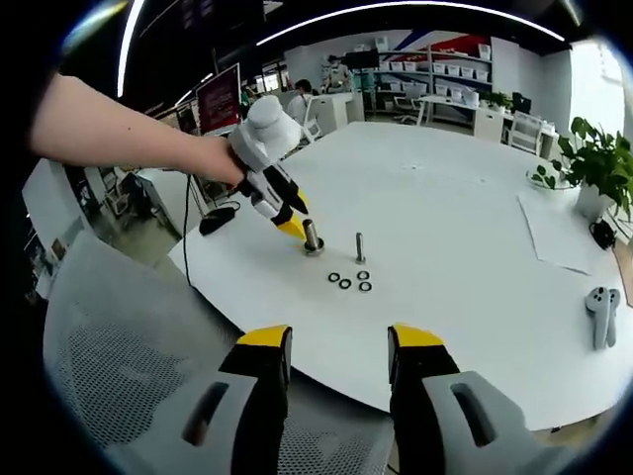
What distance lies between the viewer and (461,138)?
0.781m

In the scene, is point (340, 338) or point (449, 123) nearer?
point (340, 338)

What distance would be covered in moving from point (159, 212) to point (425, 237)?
9.441 feet

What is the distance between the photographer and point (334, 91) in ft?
13.132

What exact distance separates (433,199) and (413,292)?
26.5 centimetres

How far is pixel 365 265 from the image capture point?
340 millimetres

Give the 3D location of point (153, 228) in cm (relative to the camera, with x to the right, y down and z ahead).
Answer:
(-252.5, -12.2, 220.2)

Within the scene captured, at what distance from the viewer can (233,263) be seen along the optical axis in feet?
1.280

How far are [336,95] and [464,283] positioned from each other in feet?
13.085

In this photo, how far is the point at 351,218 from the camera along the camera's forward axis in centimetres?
43.7

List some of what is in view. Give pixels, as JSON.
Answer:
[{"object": "potted plant", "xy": [593, 168]}, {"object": "mesh chair", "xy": [129, 366]}, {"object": "white controller", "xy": [600, 315]}]

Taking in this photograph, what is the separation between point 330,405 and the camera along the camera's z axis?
0.188m

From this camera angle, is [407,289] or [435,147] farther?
[435,147]

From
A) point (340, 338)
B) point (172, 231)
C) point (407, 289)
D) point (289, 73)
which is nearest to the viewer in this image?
point (340, 338)

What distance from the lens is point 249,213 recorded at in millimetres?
521

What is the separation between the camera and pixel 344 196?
1.655ft

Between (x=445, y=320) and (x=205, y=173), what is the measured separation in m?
0.375

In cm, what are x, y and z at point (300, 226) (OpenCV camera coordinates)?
(-4.4, -1.6, 31.5)
